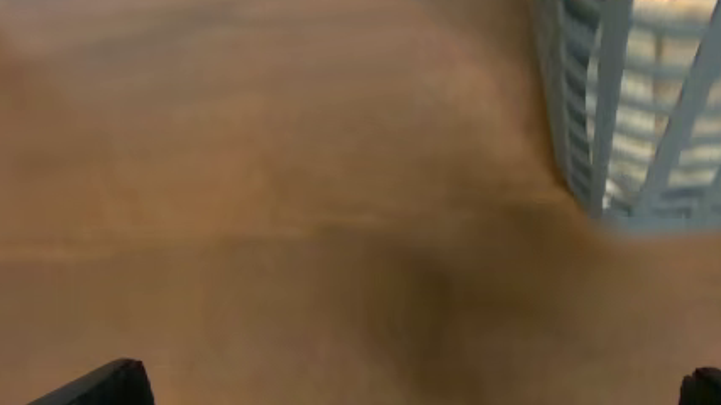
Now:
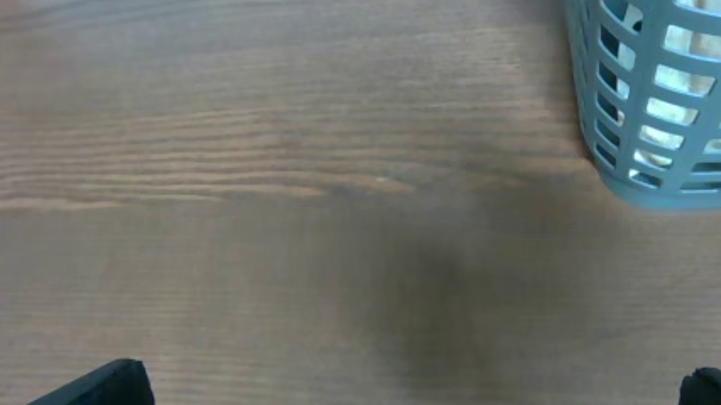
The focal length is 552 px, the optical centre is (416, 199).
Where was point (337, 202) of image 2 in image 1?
[327, 238]
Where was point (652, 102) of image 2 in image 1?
[618, 136]
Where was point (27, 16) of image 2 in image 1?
[21, 67]
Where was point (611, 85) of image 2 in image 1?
[580, 122]
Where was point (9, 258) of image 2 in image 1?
[6, 305]
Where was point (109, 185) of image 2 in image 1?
[104, 230]
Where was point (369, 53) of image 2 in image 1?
[354, 94]
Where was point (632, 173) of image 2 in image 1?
[605, 202]
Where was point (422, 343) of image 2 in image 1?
[414, 372]
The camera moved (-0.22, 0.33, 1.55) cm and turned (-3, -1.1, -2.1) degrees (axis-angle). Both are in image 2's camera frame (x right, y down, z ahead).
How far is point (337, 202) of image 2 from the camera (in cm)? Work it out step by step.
In image 1: (327, 238)
Lens distortion: small
Corrected for the turn = (327, 238) rotated by (3, 1.1, 2.1) degrees = (337, 206)
Parallax in y = 206 − 202 = 4 px, too small to triangulate
Estimated depth ≈ 37.7 cm
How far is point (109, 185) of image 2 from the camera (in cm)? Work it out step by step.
In image 1: (104, 230)
Lens distortion: small
Corrected for the turn = (104, 230) rotated by (3, 1.1, 2.1) degrees = (118, 190)
Parallax in x = 118 − 109 = 9 px, too small to triangulate
Estimated depth ≈ 41.3 cm
